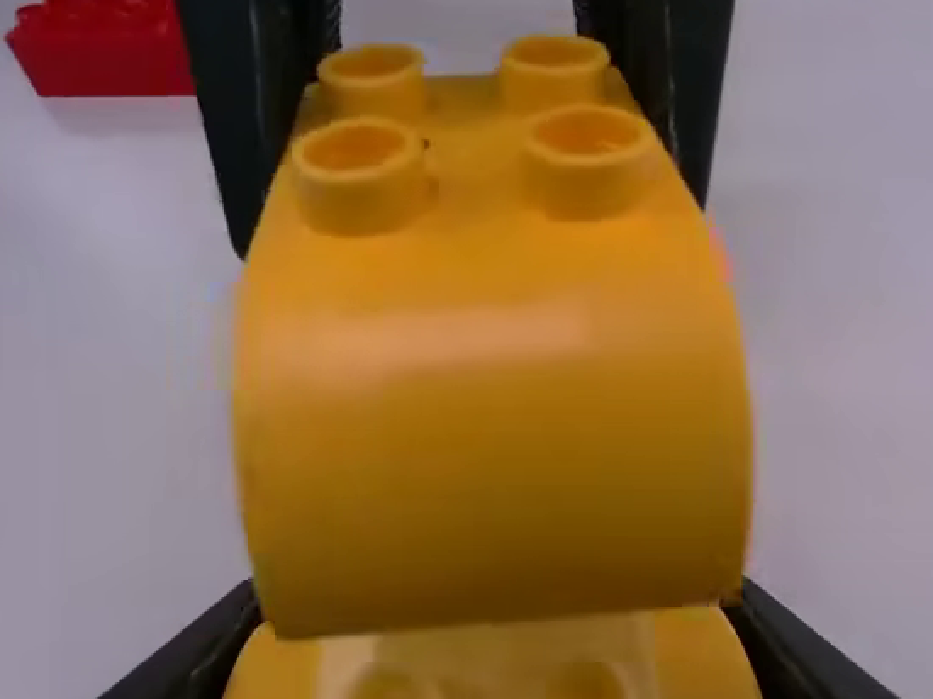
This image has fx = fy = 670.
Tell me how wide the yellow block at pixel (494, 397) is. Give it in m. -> 0.034 meters.
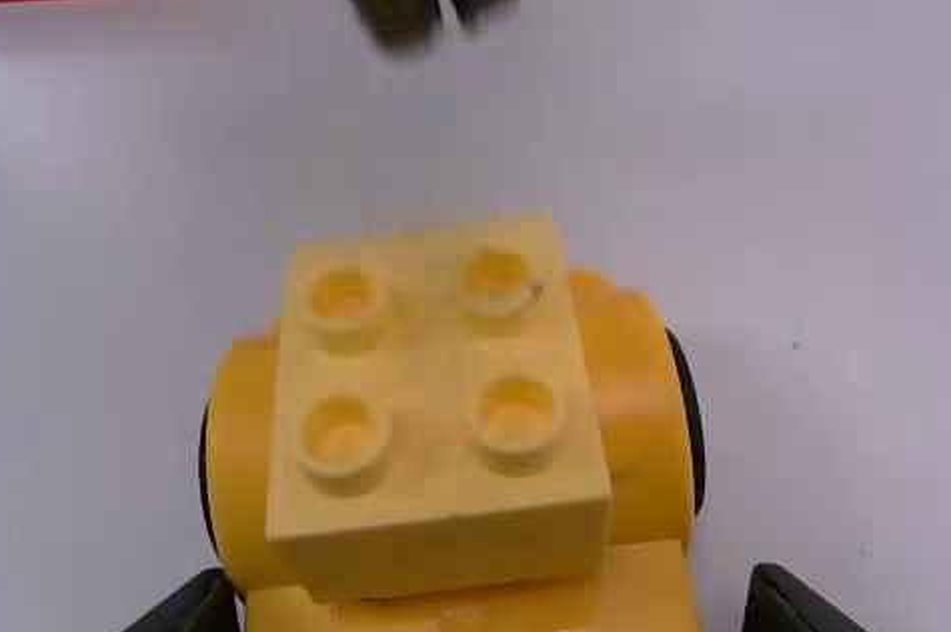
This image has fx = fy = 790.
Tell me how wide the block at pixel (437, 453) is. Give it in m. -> 0.032 meters.
